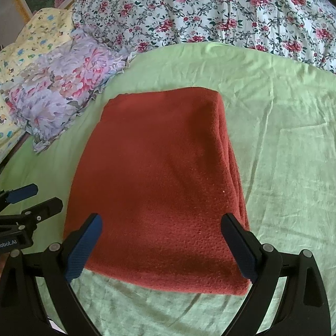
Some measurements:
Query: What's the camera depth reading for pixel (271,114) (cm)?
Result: 22.5
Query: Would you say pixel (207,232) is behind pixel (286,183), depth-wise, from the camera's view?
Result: No.
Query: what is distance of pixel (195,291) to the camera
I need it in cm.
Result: 11.2
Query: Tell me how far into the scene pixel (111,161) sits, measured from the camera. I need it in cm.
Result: 21.1
